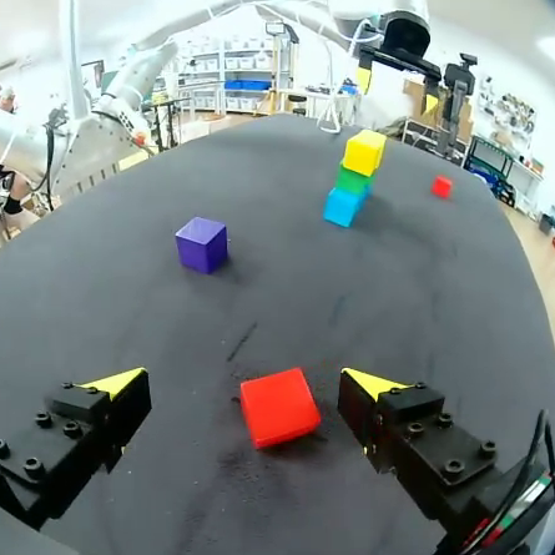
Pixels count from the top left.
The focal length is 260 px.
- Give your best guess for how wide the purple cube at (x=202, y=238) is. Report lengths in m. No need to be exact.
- Approximately 0.04 metres.
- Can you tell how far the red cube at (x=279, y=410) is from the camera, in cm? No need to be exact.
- 11 centimetres.
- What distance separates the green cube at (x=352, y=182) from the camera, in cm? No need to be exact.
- I'd estimate 24 centimetres.
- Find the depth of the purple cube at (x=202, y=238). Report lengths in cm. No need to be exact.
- About 19 centimetres from the camera.
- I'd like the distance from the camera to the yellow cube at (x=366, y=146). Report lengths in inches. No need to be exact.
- It's roughly 8 inches from the lens.
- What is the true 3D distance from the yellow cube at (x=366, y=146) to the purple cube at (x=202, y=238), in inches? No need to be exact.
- The distance is about 7 inches.
